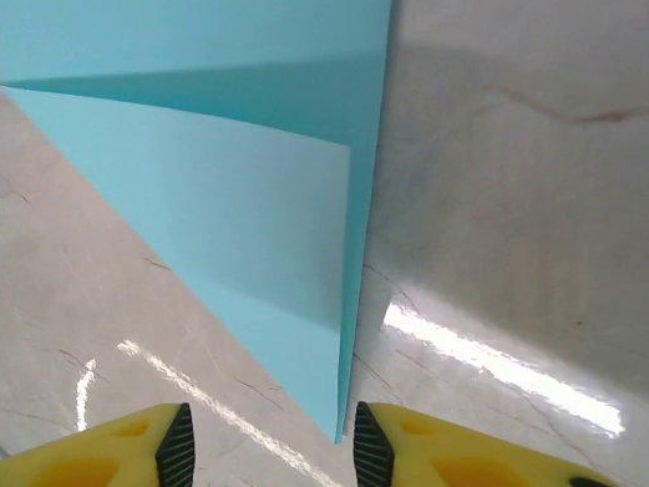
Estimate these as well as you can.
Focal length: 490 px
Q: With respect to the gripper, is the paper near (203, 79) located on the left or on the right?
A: left
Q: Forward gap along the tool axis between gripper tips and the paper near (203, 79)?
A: Approximately 75 millimetres.
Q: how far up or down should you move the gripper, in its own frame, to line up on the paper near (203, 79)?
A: Up 53 millimetres.
